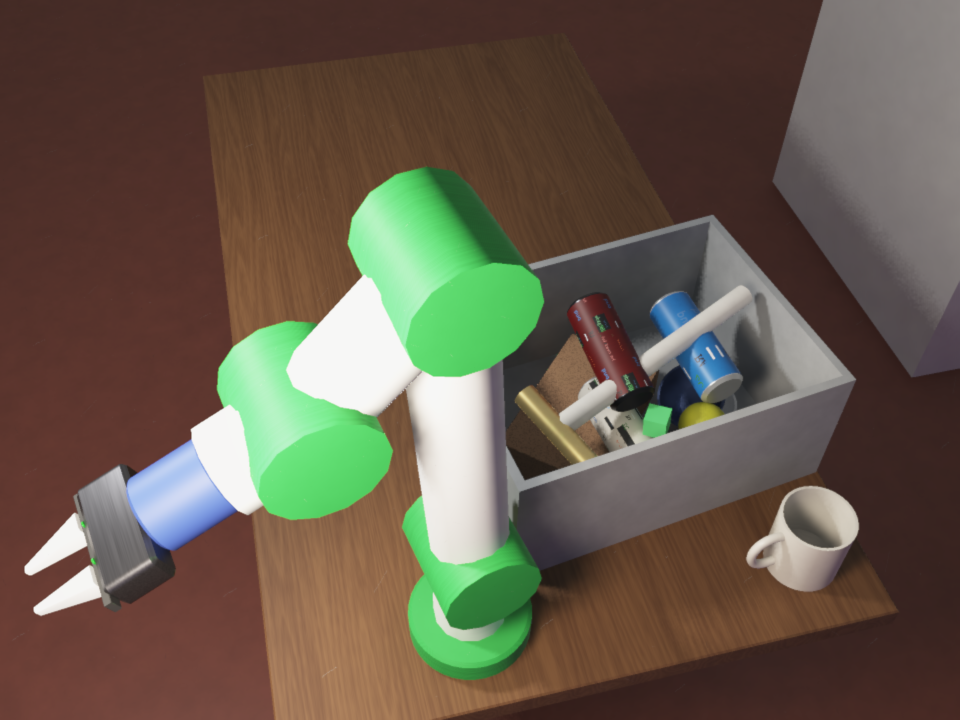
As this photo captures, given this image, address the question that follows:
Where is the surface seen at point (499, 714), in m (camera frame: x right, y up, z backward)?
(0.020, -0.365, -1.038)

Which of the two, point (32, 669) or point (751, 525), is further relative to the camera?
point (32, 669)

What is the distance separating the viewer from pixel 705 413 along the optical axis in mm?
1146

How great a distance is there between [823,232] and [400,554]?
5.917 ft

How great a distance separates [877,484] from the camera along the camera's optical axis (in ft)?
6.89

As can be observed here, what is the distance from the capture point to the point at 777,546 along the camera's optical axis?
1096 millimetres

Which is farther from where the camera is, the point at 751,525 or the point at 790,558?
the point at 751,525

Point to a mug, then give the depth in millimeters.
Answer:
[813,526], 1150 millimeters

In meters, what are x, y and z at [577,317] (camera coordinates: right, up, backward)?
(0.111, 0.049, -1.151)

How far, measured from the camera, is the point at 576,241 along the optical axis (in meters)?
1.50

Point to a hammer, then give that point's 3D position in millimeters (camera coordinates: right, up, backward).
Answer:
(608, 388), at (141, -31, -1107)

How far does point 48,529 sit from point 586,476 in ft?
4.58

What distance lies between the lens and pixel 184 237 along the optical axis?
2600 mm

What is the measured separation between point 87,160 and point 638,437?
2.21 meters

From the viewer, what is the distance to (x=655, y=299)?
4.409ft

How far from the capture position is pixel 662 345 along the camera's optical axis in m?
1.14

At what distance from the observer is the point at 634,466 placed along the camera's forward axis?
1.04 meters

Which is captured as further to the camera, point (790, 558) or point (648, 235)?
point (648, 235)

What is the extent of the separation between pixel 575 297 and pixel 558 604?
1.282 feet
